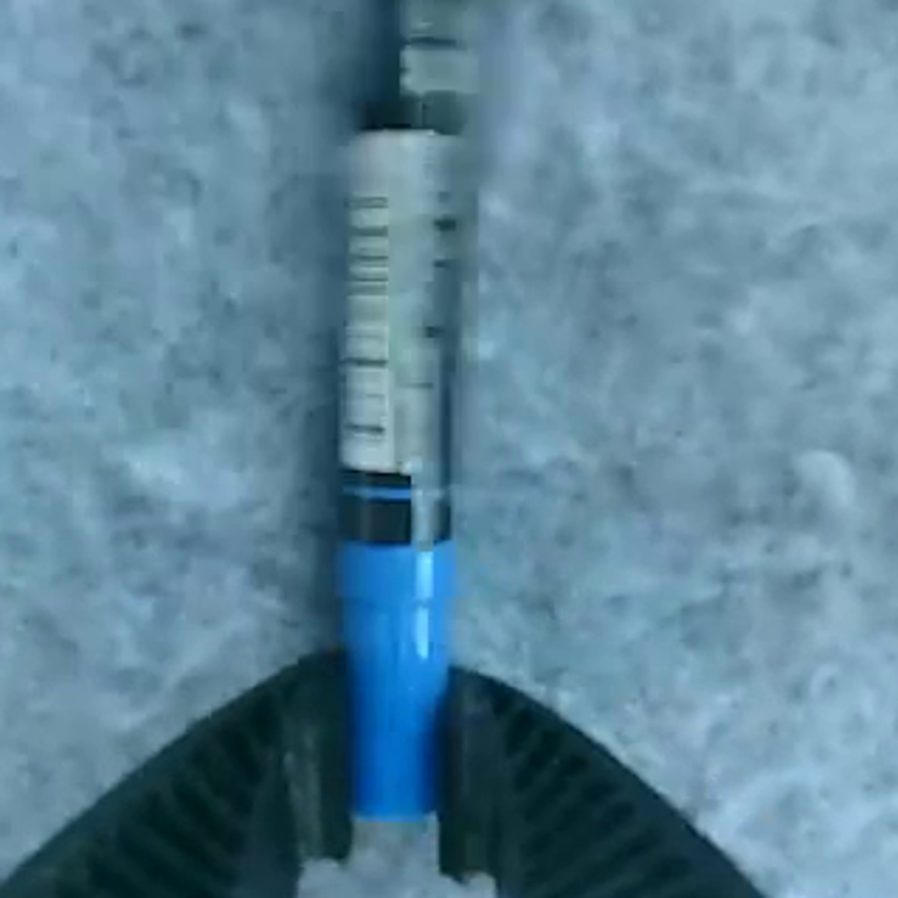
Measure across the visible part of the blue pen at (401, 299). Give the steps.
Actual size ~ 1.0 cm
Edge pixels: (347, 296), (456, 303)
Size in the image = sqrt((456 - 347)**2 + (303 - 296)**2) = 109 px
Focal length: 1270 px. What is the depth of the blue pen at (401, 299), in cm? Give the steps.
Depth = focal length * actual size / size in the image = 1270 * 1.0 / 109 = 11.7 cm
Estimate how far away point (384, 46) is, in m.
0.116
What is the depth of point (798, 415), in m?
0.121
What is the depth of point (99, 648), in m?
0.119
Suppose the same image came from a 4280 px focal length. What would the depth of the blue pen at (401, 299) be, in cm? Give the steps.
Depth = focal length * actual size / size in the image = 4280 * 1.0 / 109 = 39.3 cm
